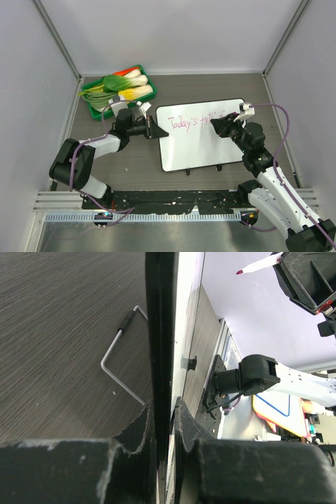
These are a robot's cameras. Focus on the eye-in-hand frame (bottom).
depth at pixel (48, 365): 209 millimeters
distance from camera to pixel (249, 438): 743 millimeters
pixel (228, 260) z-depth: 616 millimeters
